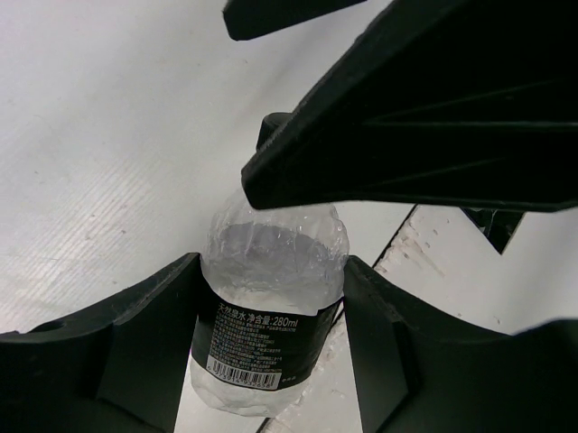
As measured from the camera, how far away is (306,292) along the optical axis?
126 mm

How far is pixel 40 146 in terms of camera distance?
25.7 centimetres

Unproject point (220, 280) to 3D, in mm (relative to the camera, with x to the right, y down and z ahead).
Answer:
(-22, 20, 121)

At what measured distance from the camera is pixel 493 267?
1.337ft

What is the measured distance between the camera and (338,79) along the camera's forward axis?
7.0cm

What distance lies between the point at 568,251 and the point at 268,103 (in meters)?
0.43

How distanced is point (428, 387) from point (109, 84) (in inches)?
11.95

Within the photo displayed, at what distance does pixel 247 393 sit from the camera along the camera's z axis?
0.454 feet

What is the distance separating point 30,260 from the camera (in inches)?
9.85

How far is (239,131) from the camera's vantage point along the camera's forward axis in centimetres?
31.1

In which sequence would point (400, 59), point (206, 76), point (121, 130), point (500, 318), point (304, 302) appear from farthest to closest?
1. point (500, 318)
2. point (206, 76)
3. point (121, 130)
4. point (304, 302)
5. point (400, 59)

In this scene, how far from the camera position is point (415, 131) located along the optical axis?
0.250 ft

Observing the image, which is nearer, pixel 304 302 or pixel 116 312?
pixel 116 312

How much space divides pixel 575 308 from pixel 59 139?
0.60m

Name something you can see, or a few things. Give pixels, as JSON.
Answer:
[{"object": "short clear bottle", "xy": [272, 299]}]

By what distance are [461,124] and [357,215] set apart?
27.6 cm

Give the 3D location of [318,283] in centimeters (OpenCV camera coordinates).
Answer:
(1.2, 2.2, 12.7)

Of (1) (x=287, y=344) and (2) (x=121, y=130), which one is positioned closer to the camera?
(1) (x=287, y=344)
